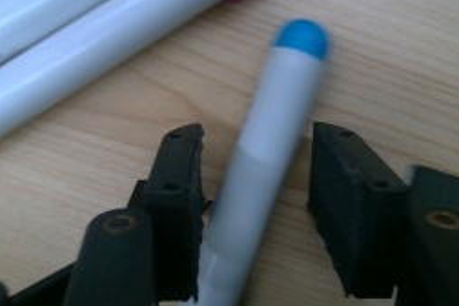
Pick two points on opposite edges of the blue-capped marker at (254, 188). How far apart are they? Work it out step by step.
Physical size ≈ 1.4 cm
Edge pixels: (224, 177), (275, 196)
Apparent size = √((275 - 224)² + (196 - 177)²) = 54 px
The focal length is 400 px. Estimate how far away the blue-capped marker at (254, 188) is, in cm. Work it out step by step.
Depth = focal length × physical size / apparent size = 400 × 1.4 / 54 = 10.4 cm
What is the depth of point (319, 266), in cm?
11.1
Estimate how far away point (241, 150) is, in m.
0.104
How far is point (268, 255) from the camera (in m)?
0.112
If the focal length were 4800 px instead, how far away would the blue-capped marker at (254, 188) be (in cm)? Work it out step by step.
Depth = focal length × physical size / apparent size = 4800 × 1.4 / 54 = 124.4 cm
